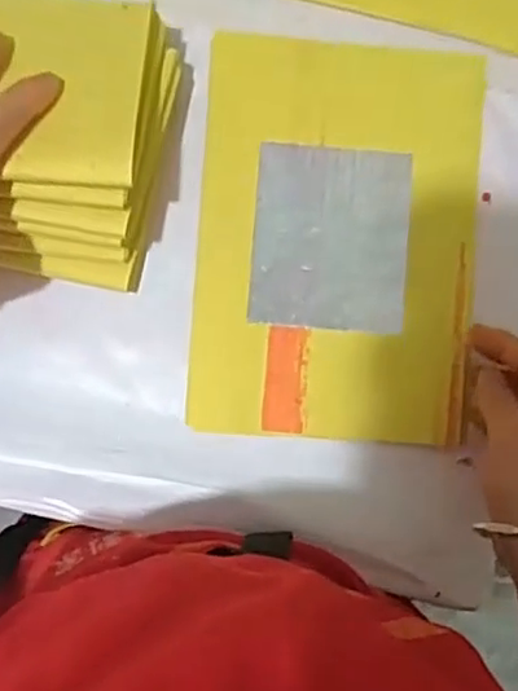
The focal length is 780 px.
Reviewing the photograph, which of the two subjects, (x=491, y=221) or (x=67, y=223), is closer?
(x=67, y=223)

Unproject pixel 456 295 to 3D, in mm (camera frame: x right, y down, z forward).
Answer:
(115, -28, 467)

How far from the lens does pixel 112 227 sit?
1.303 ft

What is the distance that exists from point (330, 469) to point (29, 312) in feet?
0.644

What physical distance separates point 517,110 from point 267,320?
19.7cm

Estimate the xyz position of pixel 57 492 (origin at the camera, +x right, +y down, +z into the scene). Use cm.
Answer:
(-11.7, 8.5, 44.4)

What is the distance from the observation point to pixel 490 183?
0.481m

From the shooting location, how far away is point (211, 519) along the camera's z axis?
437 millimetres

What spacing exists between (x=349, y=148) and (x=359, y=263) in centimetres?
6.7

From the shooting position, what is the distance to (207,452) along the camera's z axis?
0.446 m

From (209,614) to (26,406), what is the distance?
0.238 m

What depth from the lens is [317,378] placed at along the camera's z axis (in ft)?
1.482

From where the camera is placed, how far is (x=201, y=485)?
0.443m

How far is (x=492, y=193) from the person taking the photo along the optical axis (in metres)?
0.481

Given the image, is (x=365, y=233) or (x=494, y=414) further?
(x=365, y=233)

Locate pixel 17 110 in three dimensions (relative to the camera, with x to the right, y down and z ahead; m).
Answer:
(-0.112, -0.108, 0.375)

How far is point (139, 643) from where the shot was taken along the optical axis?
23.1 centimetres

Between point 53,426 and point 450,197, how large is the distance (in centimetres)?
26.8

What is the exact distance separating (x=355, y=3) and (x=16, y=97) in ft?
0.724

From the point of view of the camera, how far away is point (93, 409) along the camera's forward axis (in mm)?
452

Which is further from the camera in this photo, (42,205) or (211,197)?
(211,197)
